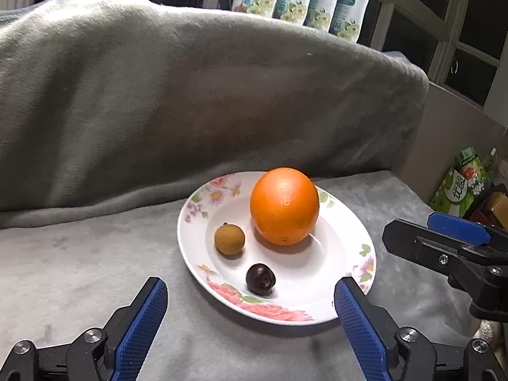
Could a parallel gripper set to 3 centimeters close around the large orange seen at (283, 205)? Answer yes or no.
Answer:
No
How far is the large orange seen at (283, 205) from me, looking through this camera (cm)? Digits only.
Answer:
22.0
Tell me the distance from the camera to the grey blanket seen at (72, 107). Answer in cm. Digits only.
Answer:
18.4
